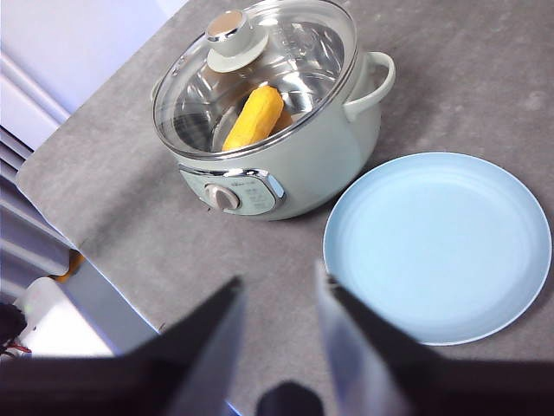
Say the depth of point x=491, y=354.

319 mm.

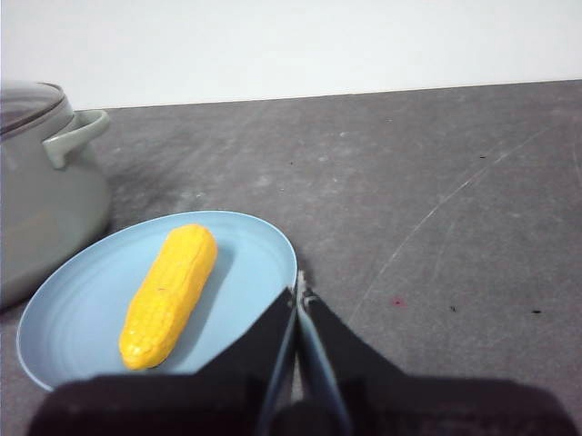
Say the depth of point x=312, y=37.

710 mm.

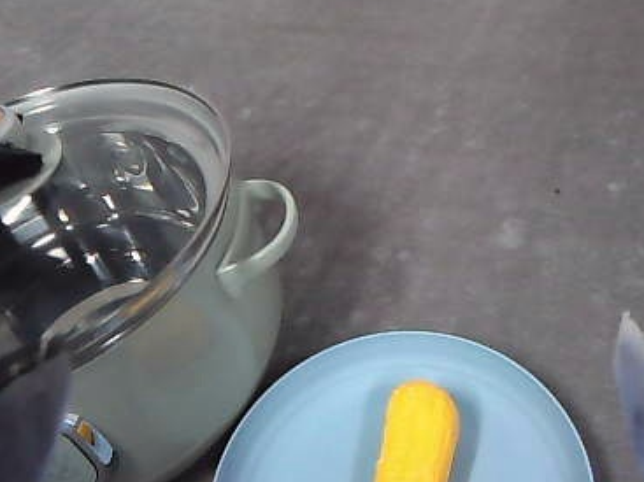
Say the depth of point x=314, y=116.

696 mm.

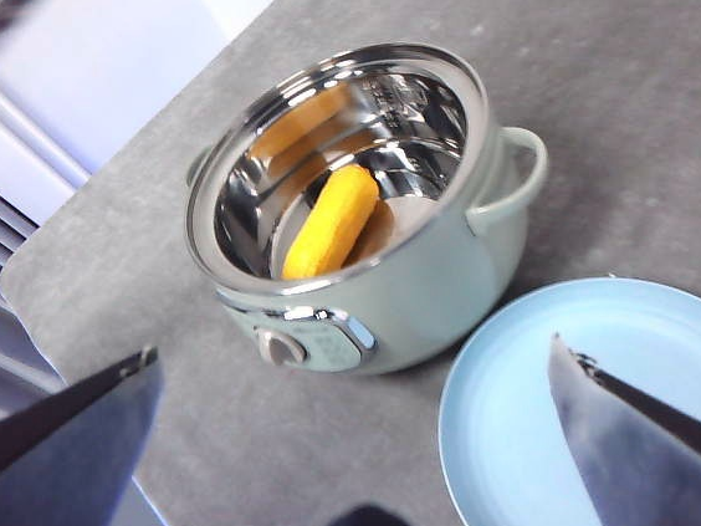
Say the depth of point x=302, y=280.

341 mm.

